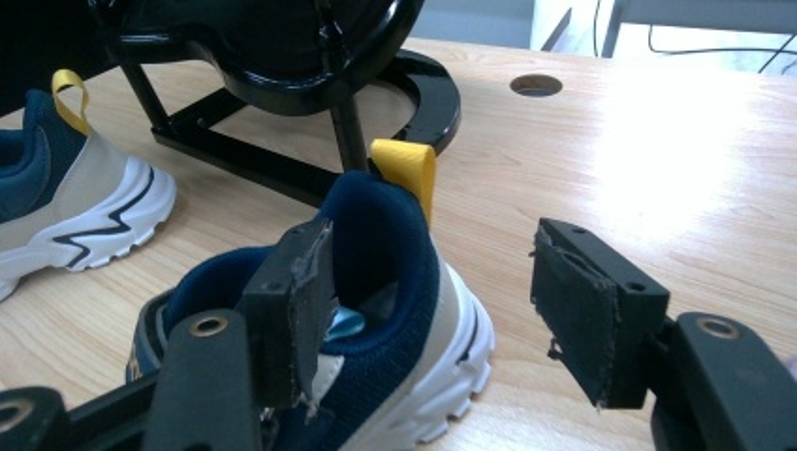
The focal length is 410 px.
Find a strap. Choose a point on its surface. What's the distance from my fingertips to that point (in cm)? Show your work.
Where the fingertips would meet: at (429, 248), depth ≈ 11.2 cm
Strap: at (68, 79), depth ≈ 24.0 cm
Forward = object depth - fingertip depth = 24.0 - 11.2 = 12.8 cm
Right of the fingertips ≈ -20.3 cm
Down from the fingertips ≈ -9.2 cm
Total distance = sqrt(forward^2 + right^2 + down^2) = sqrt(12.8^2 + (-20.3)^2 + (-9.2)^2) = 25.7 cm
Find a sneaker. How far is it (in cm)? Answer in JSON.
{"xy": [87, 200], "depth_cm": 25.9}
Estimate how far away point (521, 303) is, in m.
0.224
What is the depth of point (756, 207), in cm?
25.7
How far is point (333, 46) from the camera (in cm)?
20.6
